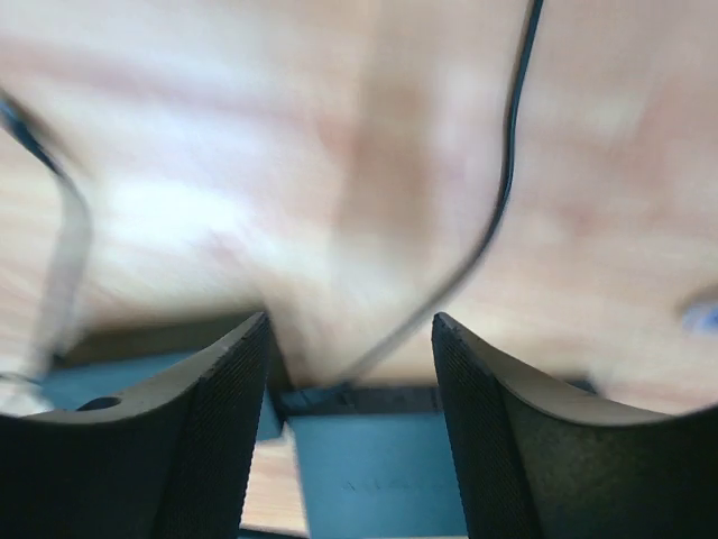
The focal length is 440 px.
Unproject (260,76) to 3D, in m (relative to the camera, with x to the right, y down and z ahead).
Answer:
(-0.037, -0.077, 0.174)

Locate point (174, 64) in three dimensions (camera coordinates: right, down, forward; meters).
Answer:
(-0.072, -0.081, 0.173)

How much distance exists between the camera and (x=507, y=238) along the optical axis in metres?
0.201

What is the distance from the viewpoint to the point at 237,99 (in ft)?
0.583

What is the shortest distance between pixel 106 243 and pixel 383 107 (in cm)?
14.5

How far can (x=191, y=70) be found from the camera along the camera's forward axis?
173mm

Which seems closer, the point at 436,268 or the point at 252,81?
the point at 252,81

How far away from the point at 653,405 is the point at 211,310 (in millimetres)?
249

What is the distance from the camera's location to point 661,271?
0.206 metres

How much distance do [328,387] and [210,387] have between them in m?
0.153

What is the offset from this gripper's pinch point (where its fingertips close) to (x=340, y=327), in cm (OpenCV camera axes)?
(-0.6, 1.0, 7.5)

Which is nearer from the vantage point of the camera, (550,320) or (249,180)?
(249,180)

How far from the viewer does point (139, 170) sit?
19.1 centimetres

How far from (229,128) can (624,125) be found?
165 mm

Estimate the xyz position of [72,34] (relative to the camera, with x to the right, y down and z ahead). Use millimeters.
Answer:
(-111, -92, 169)

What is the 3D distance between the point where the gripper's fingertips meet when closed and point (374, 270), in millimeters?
64

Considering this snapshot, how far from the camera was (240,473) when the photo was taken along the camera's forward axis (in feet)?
0.375

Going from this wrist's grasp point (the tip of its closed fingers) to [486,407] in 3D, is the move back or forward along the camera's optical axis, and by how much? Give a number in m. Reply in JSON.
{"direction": "back", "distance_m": 0.058}

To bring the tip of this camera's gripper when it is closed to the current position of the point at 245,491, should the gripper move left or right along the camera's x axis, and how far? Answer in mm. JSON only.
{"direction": "left", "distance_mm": 29}

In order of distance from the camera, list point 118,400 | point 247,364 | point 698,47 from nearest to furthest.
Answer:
point 118,400 → point 247,364 → point 698,47

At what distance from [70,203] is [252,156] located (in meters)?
0.090

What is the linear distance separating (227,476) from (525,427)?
70mm

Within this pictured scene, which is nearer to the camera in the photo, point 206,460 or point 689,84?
point 206,460

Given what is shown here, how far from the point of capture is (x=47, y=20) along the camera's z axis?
16.7cm

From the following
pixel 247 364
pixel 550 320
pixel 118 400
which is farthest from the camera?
pixel 550 320

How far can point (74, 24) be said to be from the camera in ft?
0.548

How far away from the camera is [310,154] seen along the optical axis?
0.613 feet
